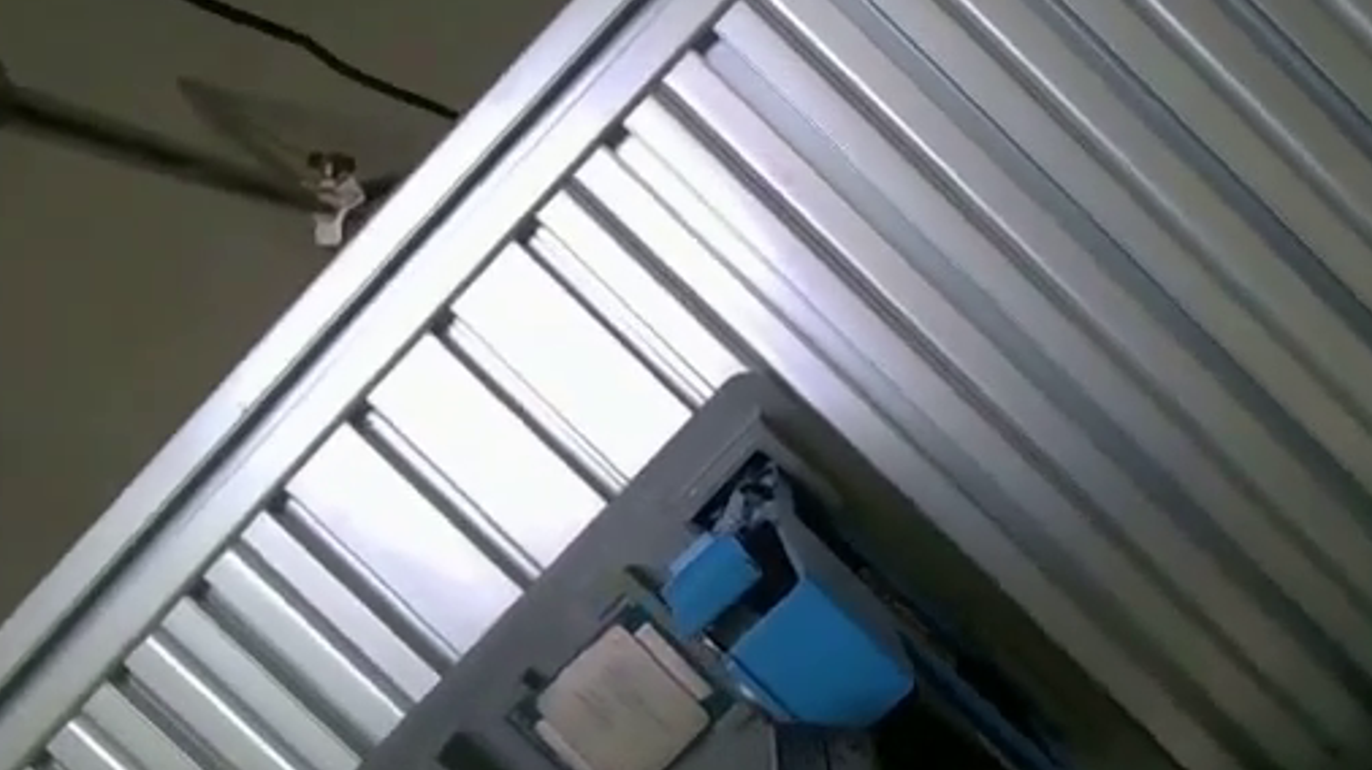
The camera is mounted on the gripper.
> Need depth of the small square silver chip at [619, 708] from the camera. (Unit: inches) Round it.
13 in
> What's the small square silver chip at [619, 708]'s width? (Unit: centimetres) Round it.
5 cm
